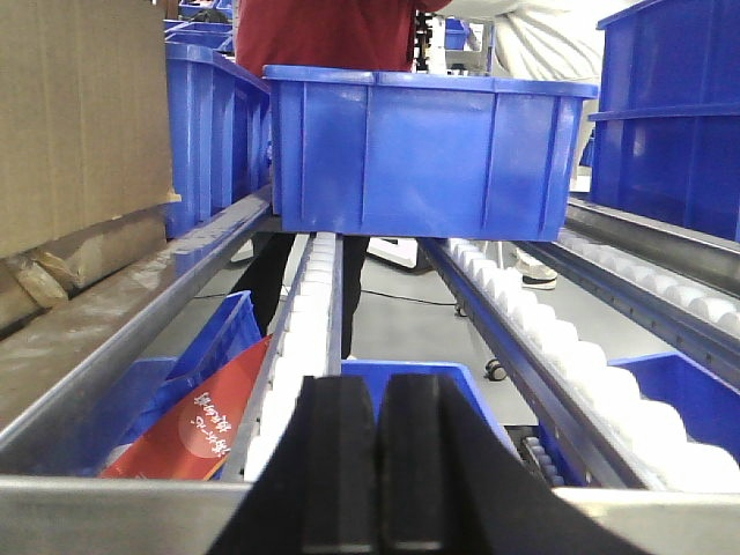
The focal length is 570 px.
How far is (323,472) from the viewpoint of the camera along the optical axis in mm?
82

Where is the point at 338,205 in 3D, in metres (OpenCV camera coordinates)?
(-0.036, -0.060, 0.640)

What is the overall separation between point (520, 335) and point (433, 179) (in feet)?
0.93

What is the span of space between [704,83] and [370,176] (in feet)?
1.46

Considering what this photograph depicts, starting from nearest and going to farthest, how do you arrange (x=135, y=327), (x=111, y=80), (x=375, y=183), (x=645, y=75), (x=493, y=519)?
(x=493, y=519), (x=135, y=327), (x=111, y=80), (x=375, y=183), (x=645, y=75)

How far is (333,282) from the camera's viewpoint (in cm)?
46.3

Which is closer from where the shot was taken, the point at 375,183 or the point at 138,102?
the point at 138,102

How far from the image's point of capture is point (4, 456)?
196 millimetres

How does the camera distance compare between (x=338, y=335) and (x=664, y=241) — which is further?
(x=664, y=241)

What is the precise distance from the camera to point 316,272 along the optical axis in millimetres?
451

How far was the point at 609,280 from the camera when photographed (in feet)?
1.85

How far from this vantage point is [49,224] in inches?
12.38

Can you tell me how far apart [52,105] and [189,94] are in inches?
7.41

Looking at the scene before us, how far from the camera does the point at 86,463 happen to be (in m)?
0.24

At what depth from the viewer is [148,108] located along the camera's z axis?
0.45 metres

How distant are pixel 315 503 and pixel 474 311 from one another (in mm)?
465

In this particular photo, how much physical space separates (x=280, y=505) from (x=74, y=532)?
0.12m

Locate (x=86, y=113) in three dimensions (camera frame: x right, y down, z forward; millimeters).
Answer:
(-170, -87, 345)

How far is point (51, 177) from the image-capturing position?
0.32 m

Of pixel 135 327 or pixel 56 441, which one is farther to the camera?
pixel 135 327

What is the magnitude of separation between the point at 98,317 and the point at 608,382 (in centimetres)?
26.7

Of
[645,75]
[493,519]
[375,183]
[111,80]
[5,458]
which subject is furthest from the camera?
[645,75]

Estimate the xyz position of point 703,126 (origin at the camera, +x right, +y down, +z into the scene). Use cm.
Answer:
(41.8, -16.6, 72.5)
